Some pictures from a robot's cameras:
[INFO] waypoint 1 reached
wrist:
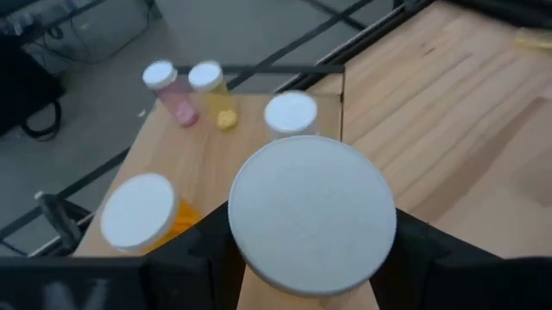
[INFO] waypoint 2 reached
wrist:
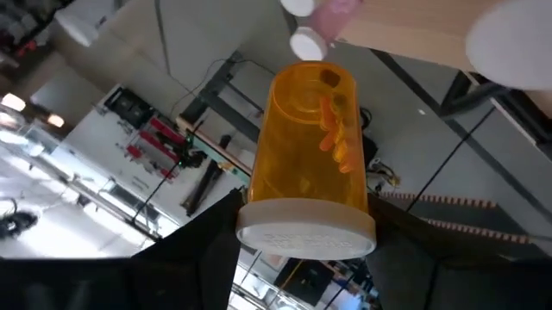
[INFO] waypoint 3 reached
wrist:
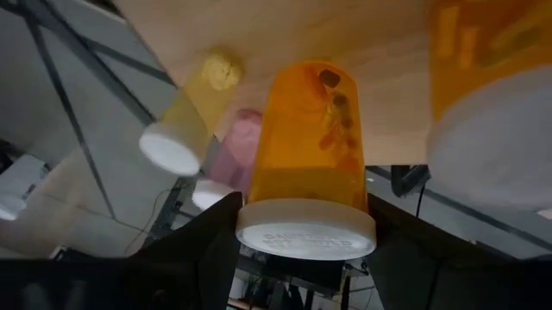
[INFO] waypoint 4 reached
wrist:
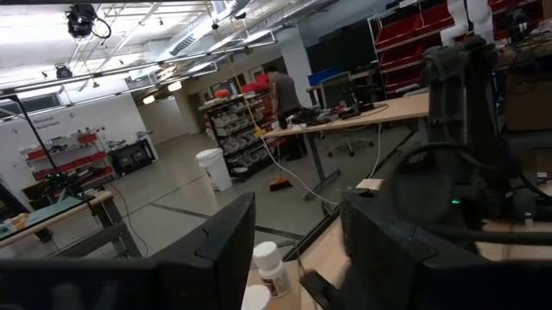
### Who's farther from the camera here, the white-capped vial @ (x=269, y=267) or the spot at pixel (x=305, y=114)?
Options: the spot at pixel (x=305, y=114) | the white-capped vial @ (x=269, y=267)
the spot at pixel (x=305, y=114)

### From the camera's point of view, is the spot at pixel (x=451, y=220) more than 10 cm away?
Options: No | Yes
Yes

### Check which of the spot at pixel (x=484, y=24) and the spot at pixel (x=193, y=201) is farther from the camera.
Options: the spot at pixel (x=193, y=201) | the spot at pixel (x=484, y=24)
the spot at pixel (x=193, y=201)

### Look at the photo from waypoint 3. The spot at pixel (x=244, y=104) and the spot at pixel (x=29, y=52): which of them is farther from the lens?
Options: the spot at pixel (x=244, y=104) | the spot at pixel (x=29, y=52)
the spot at pixel (x=29, y=52)

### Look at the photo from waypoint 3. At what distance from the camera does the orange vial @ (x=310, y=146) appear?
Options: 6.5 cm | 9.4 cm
9.4 cm

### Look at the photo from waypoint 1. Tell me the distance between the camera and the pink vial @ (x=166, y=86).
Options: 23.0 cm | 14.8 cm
23.0 cm

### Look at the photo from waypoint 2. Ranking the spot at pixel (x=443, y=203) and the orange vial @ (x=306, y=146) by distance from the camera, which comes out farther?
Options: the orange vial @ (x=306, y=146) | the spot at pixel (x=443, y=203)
the spot at pixel (x=443, y=203)

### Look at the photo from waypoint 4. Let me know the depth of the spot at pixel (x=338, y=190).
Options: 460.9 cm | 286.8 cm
286.8 cm

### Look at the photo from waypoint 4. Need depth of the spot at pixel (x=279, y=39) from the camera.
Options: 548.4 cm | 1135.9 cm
548.4 cm

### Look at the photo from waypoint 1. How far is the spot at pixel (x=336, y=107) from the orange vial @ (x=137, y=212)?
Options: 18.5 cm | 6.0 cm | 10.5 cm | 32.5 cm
18.5 cm

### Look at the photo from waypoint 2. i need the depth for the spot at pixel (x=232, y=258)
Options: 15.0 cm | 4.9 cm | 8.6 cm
8.6 cm

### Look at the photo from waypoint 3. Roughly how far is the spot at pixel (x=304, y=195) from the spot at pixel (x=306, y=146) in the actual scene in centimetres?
1.8 cm

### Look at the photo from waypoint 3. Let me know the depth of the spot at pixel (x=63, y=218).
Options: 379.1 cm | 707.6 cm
379.1 cm

